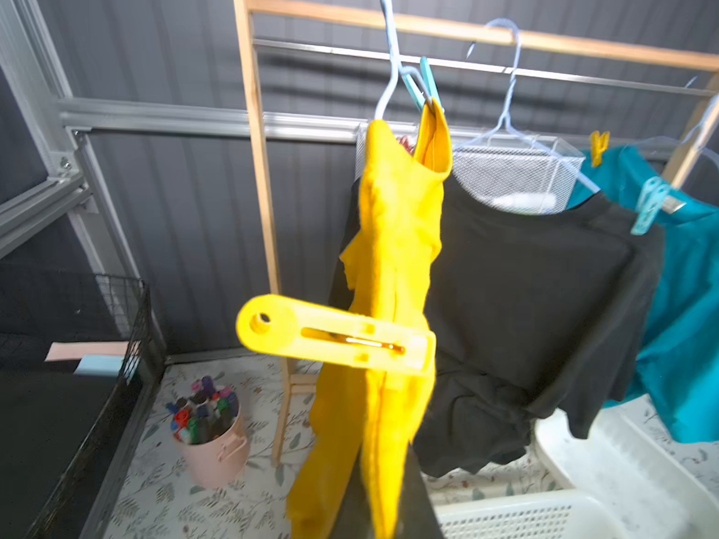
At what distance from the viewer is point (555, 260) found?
37.7cm

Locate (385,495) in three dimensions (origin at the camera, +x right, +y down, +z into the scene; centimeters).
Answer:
(0.6, 4.7, 6.8)

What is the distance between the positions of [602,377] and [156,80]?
2.375 ft

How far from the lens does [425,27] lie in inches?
12.90

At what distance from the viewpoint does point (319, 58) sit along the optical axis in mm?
481

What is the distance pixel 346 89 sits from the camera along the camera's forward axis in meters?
0.51

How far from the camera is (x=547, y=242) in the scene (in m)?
0.37

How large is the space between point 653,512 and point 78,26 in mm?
1066

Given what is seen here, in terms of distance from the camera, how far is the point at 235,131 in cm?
49.5

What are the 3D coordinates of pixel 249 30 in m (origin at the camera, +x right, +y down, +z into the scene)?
(-0.111, -0.231, 0.331)

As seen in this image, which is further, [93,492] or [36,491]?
[93,492]

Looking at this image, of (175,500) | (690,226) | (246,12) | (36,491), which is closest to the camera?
(36,491)

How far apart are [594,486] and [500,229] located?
1.532 ft

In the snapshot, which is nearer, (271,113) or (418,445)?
(271,113)

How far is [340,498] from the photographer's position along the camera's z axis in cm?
11.1

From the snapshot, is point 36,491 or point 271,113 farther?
point 271,113

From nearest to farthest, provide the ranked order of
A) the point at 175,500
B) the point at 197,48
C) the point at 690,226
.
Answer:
the point at 690,226 < the point at 197,48 < the point at 175,500

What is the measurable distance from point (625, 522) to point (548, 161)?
1.826 feet

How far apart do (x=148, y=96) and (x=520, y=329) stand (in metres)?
0.63

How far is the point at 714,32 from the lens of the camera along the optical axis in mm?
544

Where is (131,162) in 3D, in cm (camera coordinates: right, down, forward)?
(-35.3, -15.7, 51.6)

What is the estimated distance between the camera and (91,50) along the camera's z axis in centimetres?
43.8

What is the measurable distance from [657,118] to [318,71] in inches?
28.35
